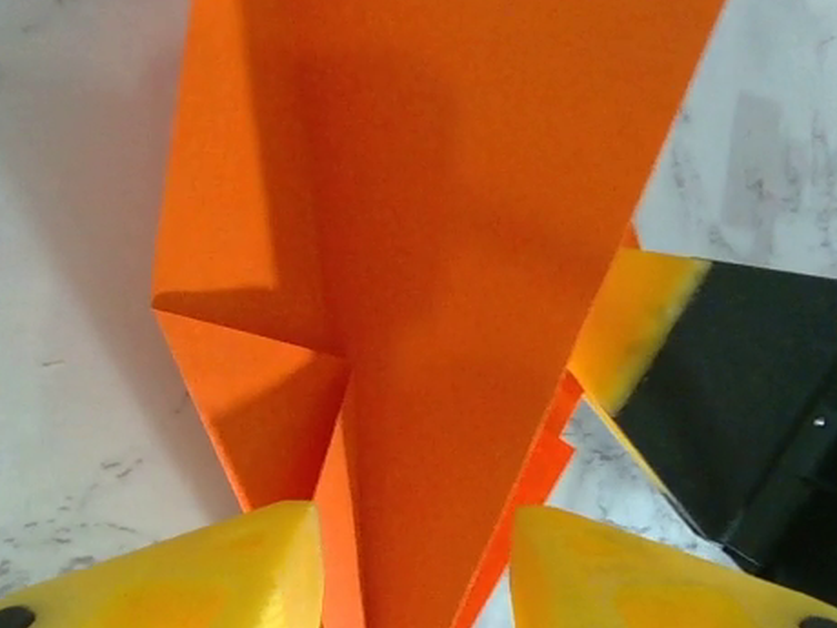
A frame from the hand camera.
Input: Measure the gap from the fingertips to the bright-orange paper plane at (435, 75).
Output: 67 millimeters.
